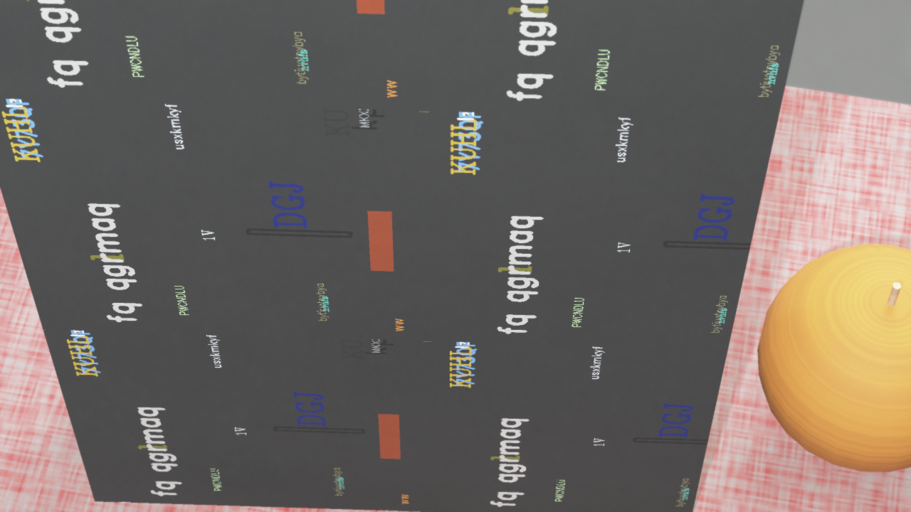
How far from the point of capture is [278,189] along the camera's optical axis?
0.562 m

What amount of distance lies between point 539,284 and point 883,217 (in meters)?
0.227

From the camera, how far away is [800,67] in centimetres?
168.1

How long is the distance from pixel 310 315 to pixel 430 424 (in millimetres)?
71

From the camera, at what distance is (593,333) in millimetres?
618

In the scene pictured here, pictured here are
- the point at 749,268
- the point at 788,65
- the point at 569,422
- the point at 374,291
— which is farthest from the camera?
the point at 749,268

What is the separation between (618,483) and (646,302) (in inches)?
4.35

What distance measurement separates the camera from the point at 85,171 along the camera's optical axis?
21.98 inches

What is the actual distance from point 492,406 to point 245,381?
7.4 cm

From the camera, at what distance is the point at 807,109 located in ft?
2.650

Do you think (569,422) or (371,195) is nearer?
(371,195)

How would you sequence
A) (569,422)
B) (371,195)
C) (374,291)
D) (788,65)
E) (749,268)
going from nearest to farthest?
(788,65), (371,195), (374,291), (569,422), (749,268)

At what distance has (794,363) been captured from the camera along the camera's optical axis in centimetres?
68.9

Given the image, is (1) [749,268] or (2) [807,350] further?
(1) [749,268]

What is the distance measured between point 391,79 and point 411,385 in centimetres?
14.9

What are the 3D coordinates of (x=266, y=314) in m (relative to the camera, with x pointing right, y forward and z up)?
(-0.053, 0.615, -0.016)

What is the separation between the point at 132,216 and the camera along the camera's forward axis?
0.575 meters

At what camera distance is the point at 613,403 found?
0.652 metres

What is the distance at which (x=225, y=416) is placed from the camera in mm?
667

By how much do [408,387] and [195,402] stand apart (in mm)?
66

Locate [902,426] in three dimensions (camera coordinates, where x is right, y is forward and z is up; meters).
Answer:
(0.139, 0.680, -0.053)

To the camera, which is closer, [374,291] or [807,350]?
[374,291]

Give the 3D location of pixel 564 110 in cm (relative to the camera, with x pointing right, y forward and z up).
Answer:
(2.6, 53.0, 3.5)
